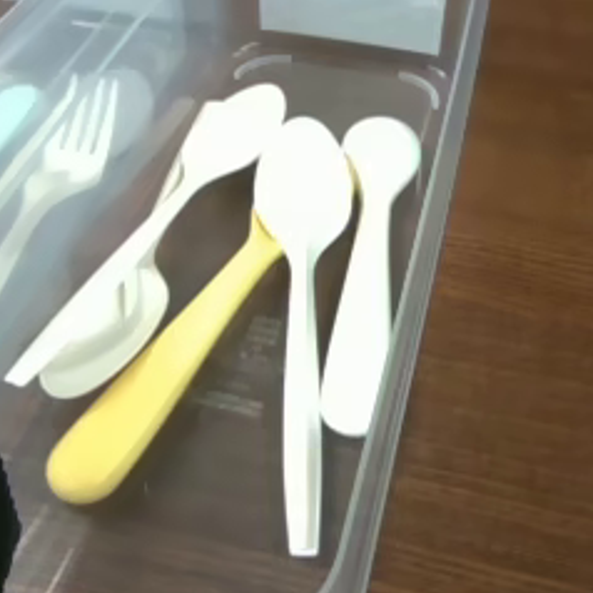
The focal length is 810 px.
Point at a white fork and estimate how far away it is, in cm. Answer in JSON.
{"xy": [75, 150], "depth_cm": 33.5}
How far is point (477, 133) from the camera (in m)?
0.373
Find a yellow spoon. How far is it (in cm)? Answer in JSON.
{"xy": [103, 444], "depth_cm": 23.1}
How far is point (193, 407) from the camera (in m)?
0.258
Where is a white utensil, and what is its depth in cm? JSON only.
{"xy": [379, 140], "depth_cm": 34.9}
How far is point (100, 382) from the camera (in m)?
0.244
